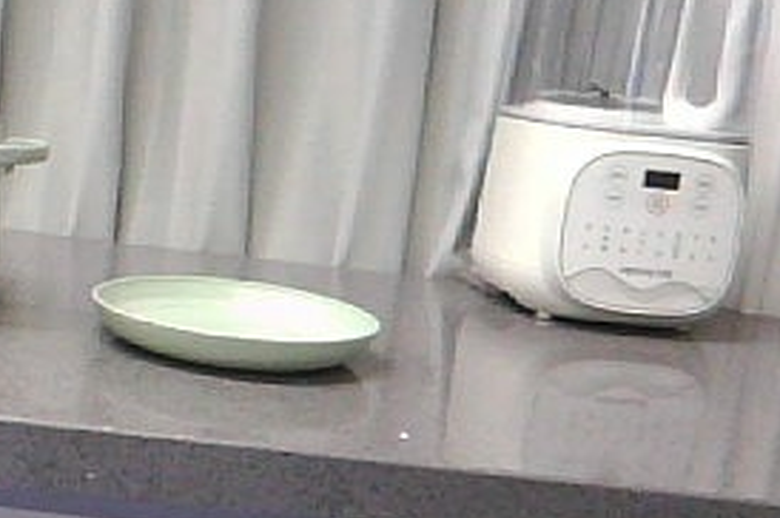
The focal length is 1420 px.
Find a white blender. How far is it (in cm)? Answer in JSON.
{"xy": [622, 146], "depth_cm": 114.5}
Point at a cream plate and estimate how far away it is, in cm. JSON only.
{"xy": [229, 311], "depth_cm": 102.5}
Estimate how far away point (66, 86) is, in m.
1.346
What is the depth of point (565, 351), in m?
1.095
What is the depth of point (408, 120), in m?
1.342
